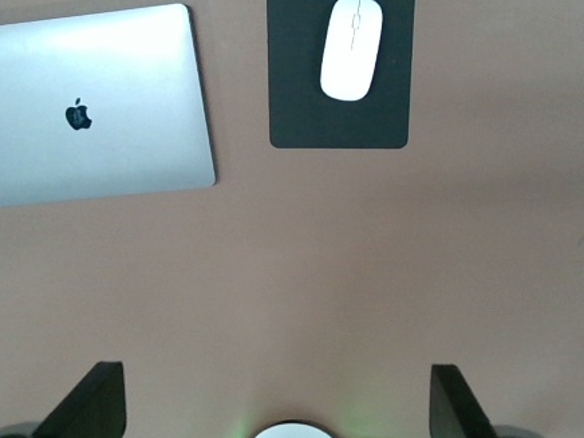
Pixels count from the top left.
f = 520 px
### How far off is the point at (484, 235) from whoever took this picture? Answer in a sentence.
The point at (484, 235) sits 64.6 centimetres from the camera.

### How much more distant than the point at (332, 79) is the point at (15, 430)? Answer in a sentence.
Taking the point at (332, 79) as the reference, the point at (15, 430) is farther away by 22.0 centimetres.

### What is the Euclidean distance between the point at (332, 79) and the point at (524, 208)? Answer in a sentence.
The point at (332, 79) and the point at (524, 208) sit about 28.7 centimetres from each other.

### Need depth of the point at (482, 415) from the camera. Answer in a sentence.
In camera coordinates, the point at (482, 415) has a depth of 12.2 centimetres.

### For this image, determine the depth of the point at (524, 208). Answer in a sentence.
In this image, the depth of the point at (524, 208) is roughly 63.1 centimetres.

